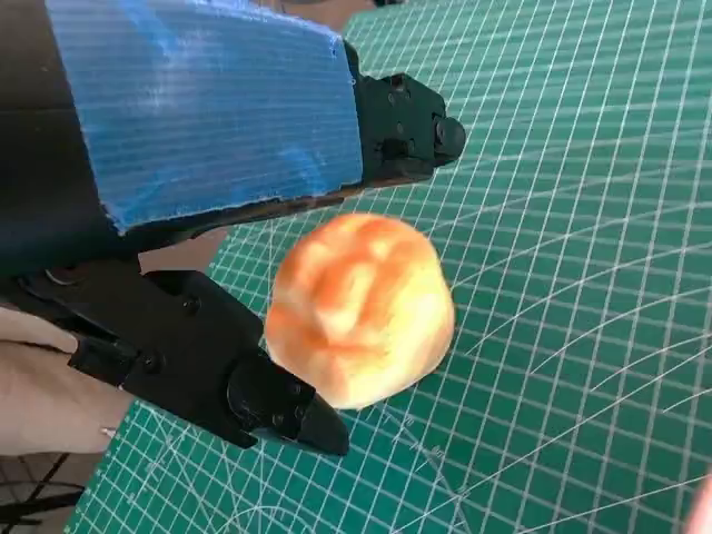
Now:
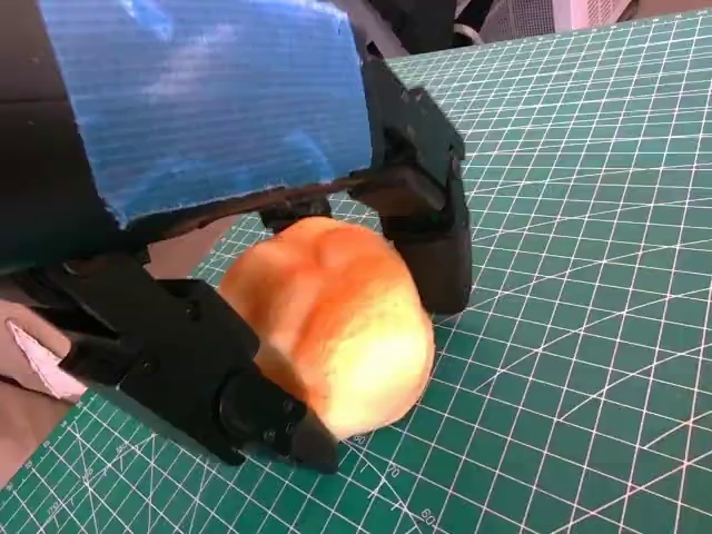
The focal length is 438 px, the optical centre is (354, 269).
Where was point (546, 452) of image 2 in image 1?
[557, 381]
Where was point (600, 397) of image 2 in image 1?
[596, 335]
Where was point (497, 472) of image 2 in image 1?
[520, 398]
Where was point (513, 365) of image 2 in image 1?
[527, 314]
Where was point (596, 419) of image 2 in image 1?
[594, 353]
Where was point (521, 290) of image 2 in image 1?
[529, 248]
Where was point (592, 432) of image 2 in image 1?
[591, 362]
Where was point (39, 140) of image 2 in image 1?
on the gripper
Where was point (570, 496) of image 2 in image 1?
[575, 411]
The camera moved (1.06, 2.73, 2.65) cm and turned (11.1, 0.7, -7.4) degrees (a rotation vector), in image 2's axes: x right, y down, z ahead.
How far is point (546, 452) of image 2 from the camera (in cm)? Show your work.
Match in image 1: (557, 381)
Lens distortion: small
With the camera's turn undone = (557, 381) rotated by (-11.1, -0.7, 7.4) degrees = (543, 504)
Disparity in y = 504 − 452 = 52 px
Pixels from centre = 504 − 269 = 235 px
Depth = (focal length × move down − pixels from centre × move ahead) ÷ disparity = (438 × 2.73 − 235 × 2.65) ÷ 52 = (1195.74 − 622.75) ÷ 52 = 572.99 ÷ 52 = 11.0 cm
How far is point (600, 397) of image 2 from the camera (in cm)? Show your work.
Match in image 1: (596, 335)
Lens distortion: small
With the camera's turn undone = (596, 335) rotated by (-11.1, -0.7, 7.4) degrees = (586, 457)
Disparity in y = 457 − 397 = 60 px
Pixels from centre = 457 − 269 = 188 px
Depth = (focal length × move down − pixels from centre × move ahead) ÷ disparity = (438 × 2.73 − 188 × 2.65) ÷ 60 = (1195.74 − 498.2) ÷ 60 = 697.54 ÷ 60 = 11.6 cm
